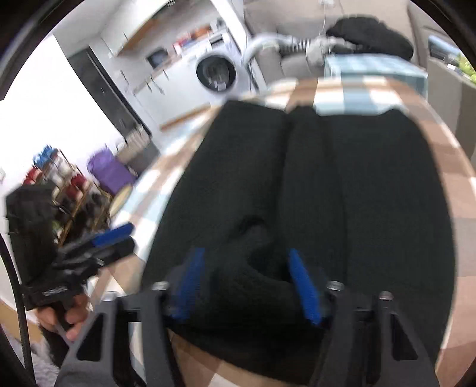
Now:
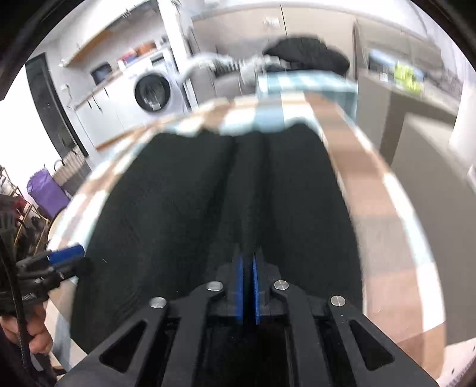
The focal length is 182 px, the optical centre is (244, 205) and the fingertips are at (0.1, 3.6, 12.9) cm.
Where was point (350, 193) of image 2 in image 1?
[447, 188]
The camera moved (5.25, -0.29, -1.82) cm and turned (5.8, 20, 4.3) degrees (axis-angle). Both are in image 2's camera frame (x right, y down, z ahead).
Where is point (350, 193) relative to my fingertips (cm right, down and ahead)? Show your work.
In image 1: (447, 188)
Lens distortion: too large to triangulate
Depth ≈ 20.6 cm
Right of the camera ≈ 13.6 cm
Down from the camera ≈ -1.5 cm
From the fingertips = (right, down, depth) - fingertips = (13.6, -1.5, 20.6) - (0.1, 3.6, 12.9) = (13.5, -5.1, 7.7) cm
Would closing now pinch that exact spot? no
